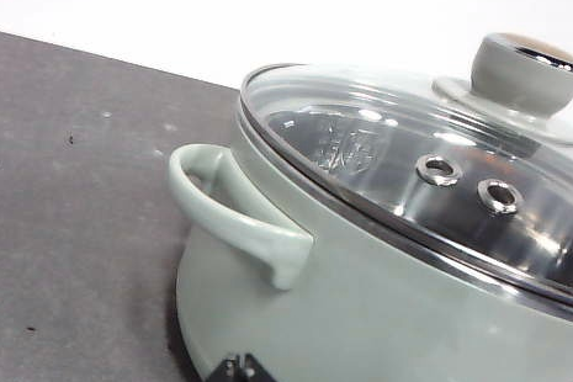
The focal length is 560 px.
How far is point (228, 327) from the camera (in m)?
0.252
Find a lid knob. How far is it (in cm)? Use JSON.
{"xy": [521, 73], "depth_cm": 23.4}
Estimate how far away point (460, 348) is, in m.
0.192
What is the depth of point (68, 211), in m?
0.397
